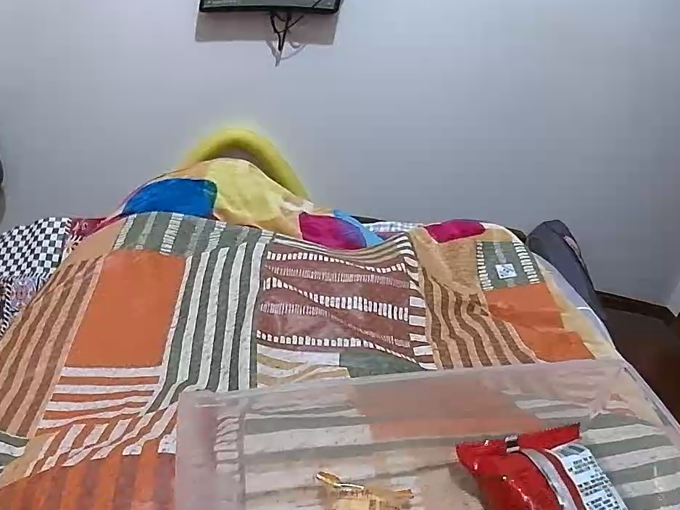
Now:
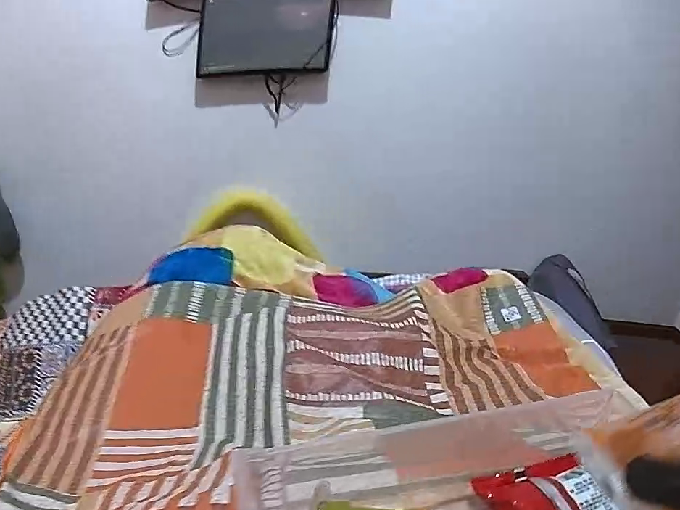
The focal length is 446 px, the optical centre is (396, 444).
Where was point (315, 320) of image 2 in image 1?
[296, 258]
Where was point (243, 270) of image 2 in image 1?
[226, 203]
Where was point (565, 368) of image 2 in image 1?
[559, 333]
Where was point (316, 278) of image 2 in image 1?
[302, 217]
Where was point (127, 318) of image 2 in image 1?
[97, 249]
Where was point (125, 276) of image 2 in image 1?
[105, 209]
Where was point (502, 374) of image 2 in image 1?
[492, 332]
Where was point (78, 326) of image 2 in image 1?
[51, 258]
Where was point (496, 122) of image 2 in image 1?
[507, 81]
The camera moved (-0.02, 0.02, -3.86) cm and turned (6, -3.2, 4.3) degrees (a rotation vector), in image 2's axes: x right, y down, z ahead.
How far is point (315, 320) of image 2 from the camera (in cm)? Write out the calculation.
In image 1: (296, 258)
Lens distortion: too large to triangulate
Depth by eye ≈ 54.6 cm
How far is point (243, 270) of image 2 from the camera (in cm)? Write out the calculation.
In image 1: (226, 203)
Lens distortion: too large to triangulate
Depth by eye ≈ 65.3 cm
